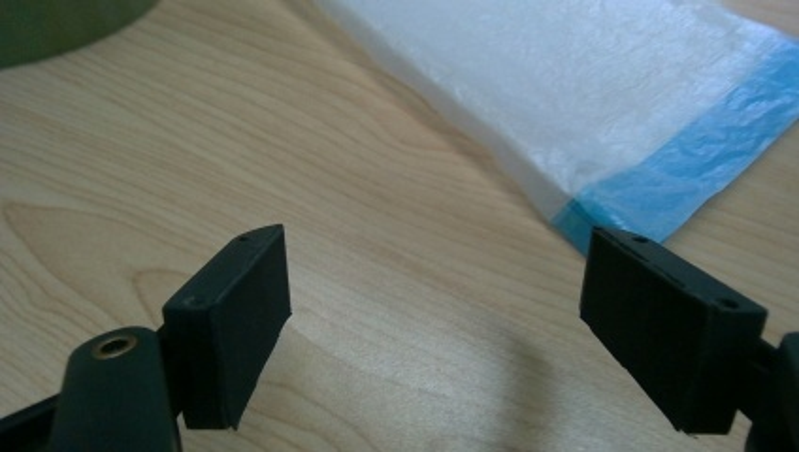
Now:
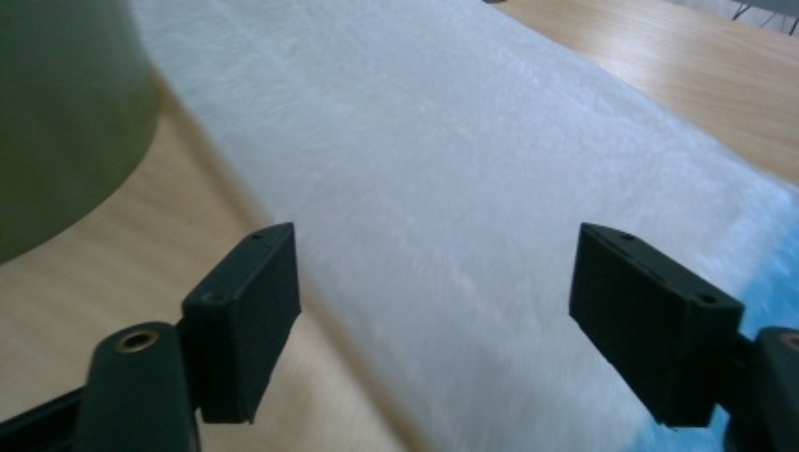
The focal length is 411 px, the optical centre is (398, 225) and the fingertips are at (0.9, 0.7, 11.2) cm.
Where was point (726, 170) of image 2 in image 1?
[729, 23]
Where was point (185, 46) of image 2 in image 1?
out of view
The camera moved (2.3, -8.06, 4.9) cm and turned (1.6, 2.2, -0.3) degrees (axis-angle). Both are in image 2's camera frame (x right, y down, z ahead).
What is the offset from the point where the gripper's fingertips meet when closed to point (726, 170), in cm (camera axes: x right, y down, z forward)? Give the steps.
Same point in image 1: (729, 23)
Lens distortion: small
With the camera's turn undone = (729, 23) rotated by (-1.6, -2.2, 0.3) degrees = (701, 44)
Shift in y = 44 - 170 = -126 px
Pixels from centre = 44 - 225 = -181 px
Depth = (focal length · move down - pixels from centre · move ahead) / shift = (411 · (-8.06) - (-181) · 4.9) / (-126) = (-3312.66 - (-886.9)) / (-126) = -2425.76 / (-126) = 19.3 cm
Right of the camera ≈ 15.6 cm
Down from the camera ≈ -2.6 cm
Offset = (right, down, depth) - fingertips = (15.6, -2.6, 19.3) - (0.9, 0.7, 11.2) = (14.7, -3.3, 8.1) cm
Between the fingers? no
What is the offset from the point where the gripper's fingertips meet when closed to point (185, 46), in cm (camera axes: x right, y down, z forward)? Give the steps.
Same point in image 1: out of view, so can't triangulate
Depth ≈ 22.6 cm
Right of the camera ≈ -11.8 cm
Down from the camera ≈ -10.0 cm
Offset = (right, down, depth) - fingertips = (-11.8, -10.0, 22.6) - (0.9, 0.7, 11.2) = (-12.7, -10.7, 11.4) cm
Between the fingers? no
